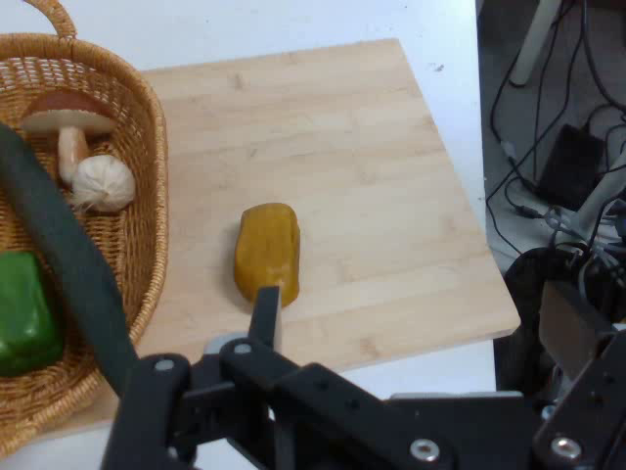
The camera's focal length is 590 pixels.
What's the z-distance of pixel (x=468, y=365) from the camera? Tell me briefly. The estimated depth of pixel (x=468, y=365) from the camera is 483 millimetres.
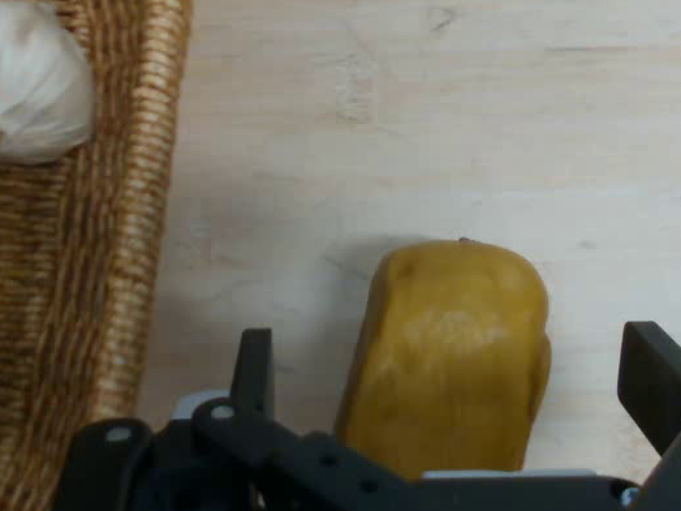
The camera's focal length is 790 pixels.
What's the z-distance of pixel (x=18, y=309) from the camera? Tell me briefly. The estimated depth of pixel (x=18, y=309) from the camera is 242 millimetres.
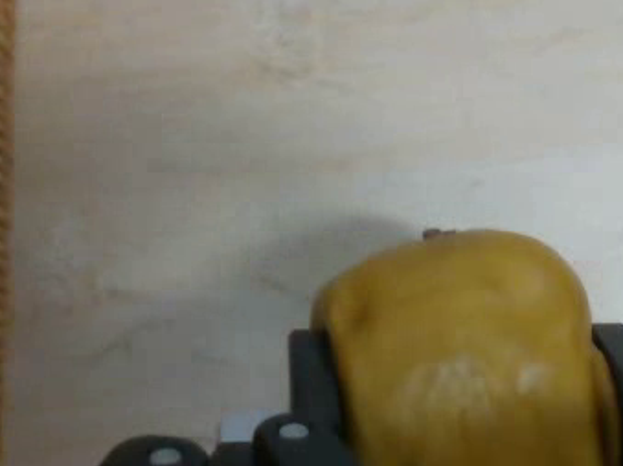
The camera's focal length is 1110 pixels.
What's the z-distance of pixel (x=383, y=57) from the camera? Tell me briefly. The estimated depth of pixel (x=383, y=57) from the camera is 254 millimetres.
